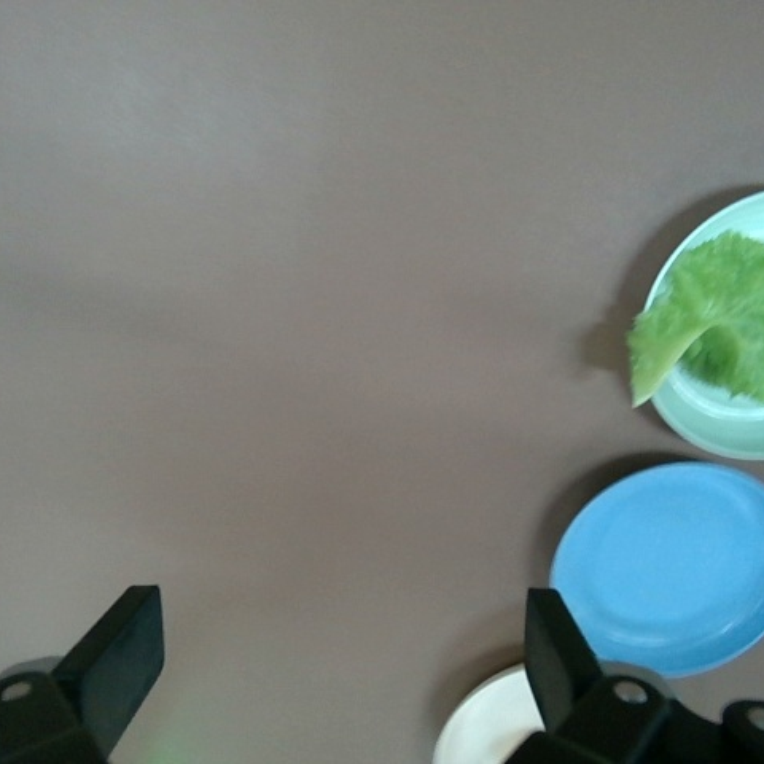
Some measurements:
Suppose the lettuce is slid to the right in the camera's view while the gripper stays still. Relative to the gripper, is the lettuce moving toward it or away from it?
=> Away from it.
Which way, right or left, is the wrong direction to pan the camera to centre the lettuce?
=> Left.
